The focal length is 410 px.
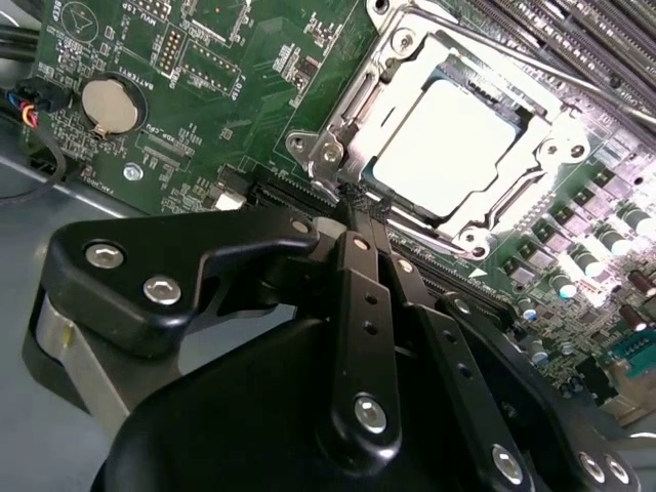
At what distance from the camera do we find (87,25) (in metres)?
0.138

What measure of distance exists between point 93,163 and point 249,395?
0.142 m

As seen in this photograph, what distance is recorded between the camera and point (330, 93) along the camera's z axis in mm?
149

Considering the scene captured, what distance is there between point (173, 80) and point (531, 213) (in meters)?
0.152

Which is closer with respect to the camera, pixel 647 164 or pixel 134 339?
pixel 134 339

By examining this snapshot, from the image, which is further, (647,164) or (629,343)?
(629,343)

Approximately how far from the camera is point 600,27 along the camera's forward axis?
13.2 cm

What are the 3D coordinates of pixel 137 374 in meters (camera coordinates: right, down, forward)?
(-0.031, 0.022, 0.067)

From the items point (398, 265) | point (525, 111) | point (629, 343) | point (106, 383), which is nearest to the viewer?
point (106, 383)

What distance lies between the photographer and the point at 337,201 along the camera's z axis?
0.169 m

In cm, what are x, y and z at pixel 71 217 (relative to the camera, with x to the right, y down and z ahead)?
(-10.1, -1.0, 15.9)

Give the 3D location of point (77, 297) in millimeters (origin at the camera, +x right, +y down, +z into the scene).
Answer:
(-42, 9, 68)

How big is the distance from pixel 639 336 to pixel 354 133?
18.0 centimetres

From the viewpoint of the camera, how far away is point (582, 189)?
0.545ft

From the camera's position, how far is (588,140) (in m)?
0.155

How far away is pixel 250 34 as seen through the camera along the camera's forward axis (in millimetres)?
139

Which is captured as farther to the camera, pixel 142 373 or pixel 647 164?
pixel 647 164

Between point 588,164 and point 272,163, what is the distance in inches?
4.97

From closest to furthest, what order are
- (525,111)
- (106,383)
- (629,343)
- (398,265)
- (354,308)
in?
1. (106,383)
2. (354,308)
3. (398,265)
4. (525,111)
5. (629,343)

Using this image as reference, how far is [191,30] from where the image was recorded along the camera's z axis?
0.455 ft

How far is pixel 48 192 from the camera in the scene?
0.523ft

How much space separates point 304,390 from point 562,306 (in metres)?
0.176

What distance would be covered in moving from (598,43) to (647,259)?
0.105 metres
